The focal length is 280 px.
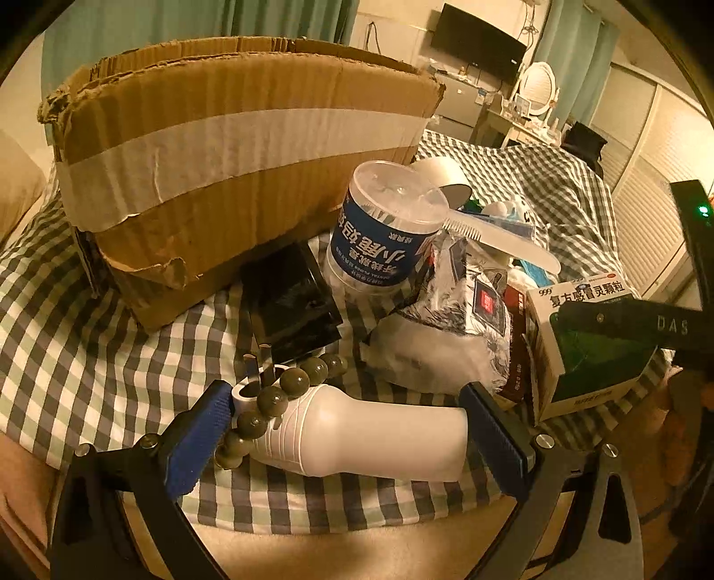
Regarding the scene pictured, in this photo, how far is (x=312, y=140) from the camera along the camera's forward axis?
119 mm

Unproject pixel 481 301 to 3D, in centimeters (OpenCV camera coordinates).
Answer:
(7.6, -0.2, 14.2)

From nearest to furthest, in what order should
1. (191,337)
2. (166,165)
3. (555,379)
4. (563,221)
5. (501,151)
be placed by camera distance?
(166,165) < (555,379) < (191,337) < (563,221) < (501,151)

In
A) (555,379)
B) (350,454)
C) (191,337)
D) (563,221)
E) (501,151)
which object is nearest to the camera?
(350,454)

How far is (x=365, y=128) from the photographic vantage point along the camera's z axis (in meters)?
0.142

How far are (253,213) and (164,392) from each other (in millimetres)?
113

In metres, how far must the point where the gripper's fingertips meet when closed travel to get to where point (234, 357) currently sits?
0.071

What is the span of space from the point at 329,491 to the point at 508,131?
6.986ft

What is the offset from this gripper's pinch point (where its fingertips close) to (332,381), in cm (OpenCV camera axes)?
(-0.8, 1.0, 2.7)

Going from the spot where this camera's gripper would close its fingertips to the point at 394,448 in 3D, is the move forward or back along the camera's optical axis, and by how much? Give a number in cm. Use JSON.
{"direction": "back", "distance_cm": 3.9}

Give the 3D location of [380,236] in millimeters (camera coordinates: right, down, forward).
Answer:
(18, -38, 147)

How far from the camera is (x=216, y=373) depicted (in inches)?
5.69

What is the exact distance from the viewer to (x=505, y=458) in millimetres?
67

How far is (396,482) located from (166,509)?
119mm

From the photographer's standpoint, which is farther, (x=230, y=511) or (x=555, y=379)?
(x=555, y=379)

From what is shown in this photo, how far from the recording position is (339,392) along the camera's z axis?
0.113 meters

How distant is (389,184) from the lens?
0.510 feet

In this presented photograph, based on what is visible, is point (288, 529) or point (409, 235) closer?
point (288, 529)

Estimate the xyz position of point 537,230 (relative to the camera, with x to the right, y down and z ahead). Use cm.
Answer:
(29.3, -11.5, 33.8)

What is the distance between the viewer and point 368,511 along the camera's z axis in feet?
0.369

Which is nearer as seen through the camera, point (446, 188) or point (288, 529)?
point (288, 529)

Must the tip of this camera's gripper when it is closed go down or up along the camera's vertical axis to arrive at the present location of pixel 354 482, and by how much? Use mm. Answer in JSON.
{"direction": "down", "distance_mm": 57}

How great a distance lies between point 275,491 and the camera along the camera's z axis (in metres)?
0.112

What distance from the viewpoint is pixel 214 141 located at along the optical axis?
79mm

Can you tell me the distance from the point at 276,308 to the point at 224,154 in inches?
3.49

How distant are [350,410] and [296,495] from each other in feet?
0.201

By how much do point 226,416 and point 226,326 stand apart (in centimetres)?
7.8
